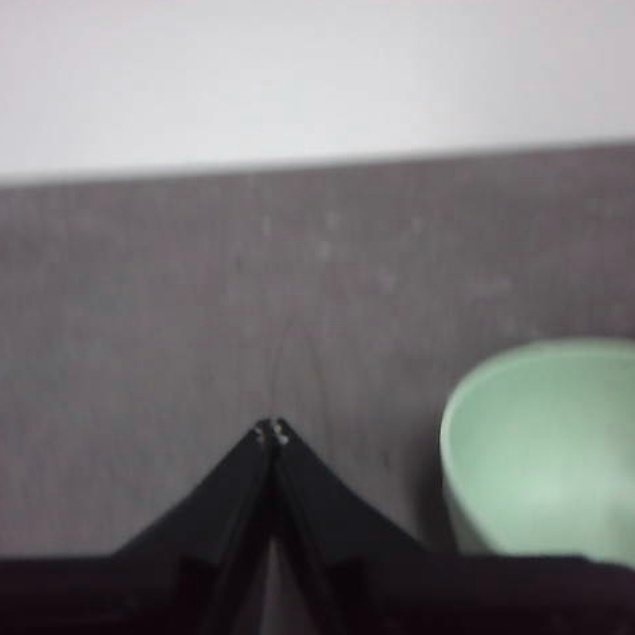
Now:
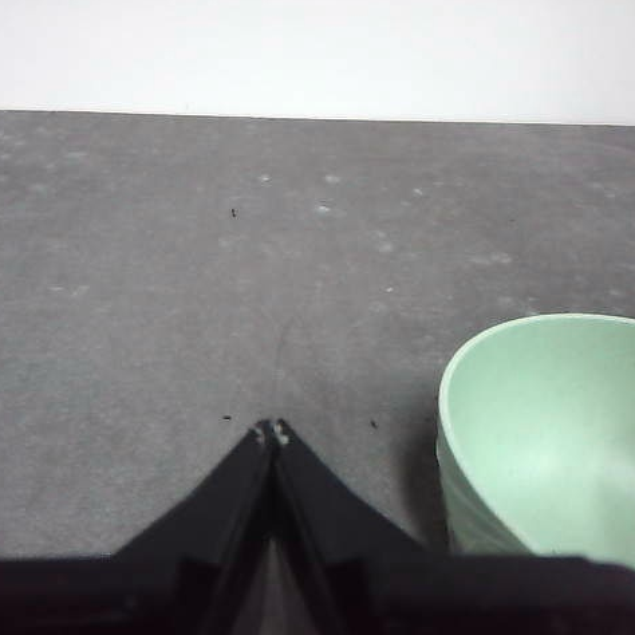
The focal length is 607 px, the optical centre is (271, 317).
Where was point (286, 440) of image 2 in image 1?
on the gripper
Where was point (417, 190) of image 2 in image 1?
[416, 225]
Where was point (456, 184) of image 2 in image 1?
[453, 215]
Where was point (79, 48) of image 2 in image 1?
[83, 117]
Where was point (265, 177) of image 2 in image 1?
[267, 225]
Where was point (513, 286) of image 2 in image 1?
[516, 312]
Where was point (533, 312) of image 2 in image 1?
[535, 338]
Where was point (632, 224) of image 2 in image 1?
[631, 240]
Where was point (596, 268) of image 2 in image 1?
[598, 288]
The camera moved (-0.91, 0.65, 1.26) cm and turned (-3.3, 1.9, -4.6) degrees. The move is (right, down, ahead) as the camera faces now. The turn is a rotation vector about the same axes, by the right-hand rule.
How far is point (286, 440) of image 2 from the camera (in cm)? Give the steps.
In image 1: it moves with the camera, so can't triangulate
Depth ≈ 11.9 cm
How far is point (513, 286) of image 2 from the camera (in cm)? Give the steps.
In image 1: (516, 312)
Lens distortion: small
With the camera's turn undone = (516, 312) rotated by (3.3, -1.9, 4.6) degrees = (494, 296)
Parallax in x = 494 − 513 = -19 px
Pixels from centre = 494 − 271 = 223 px
Depth = (focal length × move right − pixels from centre × move ahead) ÷ parallax = (607 × (-0.91) − 223 × 1.26) ÷ (-19) = (-552.37 − 280.98) ÷ (-19) = -833.35 ÷ (-19) = 43.9 cm
